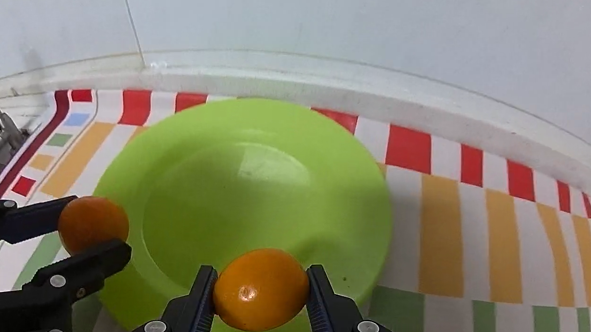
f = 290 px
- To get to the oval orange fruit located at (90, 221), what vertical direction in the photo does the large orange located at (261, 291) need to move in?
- Up.
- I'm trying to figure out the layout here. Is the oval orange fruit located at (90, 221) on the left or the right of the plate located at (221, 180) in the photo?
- Left.
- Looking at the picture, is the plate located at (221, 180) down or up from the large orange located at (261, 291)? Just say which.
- Up.
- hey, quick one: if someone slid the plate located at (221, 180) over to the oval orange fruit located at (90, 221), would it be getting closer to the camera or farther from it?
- Closer.
